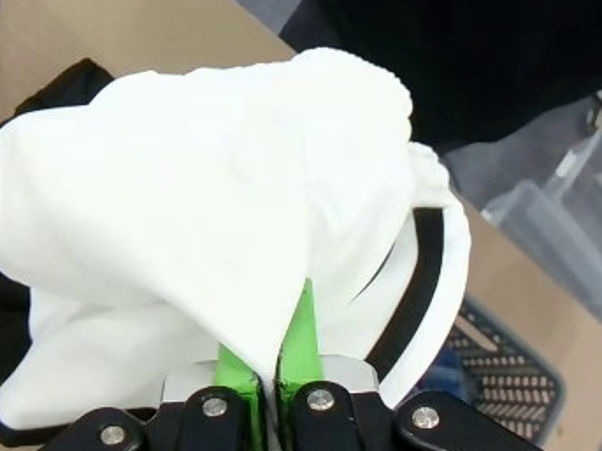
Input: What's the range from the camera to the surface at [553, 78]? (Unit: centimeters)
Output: Around 58.6 centimeters.
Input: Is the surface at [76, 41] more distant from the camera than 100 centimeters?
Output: No.
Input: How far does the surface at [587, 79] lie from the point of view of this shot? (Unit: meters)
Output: Somewhere near 0.572 meters.
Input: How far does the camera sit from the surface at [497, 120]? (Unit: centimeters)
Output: 69.1 centimeters, roughly.
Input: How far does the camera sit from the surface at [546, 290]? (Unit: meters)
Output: About 0.702 meters from the camera.
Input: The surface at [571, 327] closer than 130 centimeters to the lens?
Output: Yes.
